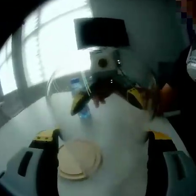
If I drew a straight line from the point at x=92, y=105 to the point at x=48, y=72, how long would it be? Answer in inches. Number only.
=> 51.9
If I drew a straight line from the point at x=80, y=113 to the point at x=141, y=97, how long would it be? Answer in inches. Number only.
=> 14.3
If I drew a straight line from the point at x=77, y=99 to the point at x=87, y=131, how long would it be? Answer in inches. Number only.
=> 8.3
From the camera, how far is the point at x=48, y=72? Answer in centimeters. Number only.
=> 142.9
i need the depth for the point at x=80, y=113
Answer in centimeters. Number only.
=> 48.1
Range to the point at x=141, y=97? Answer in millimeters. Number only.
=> 183
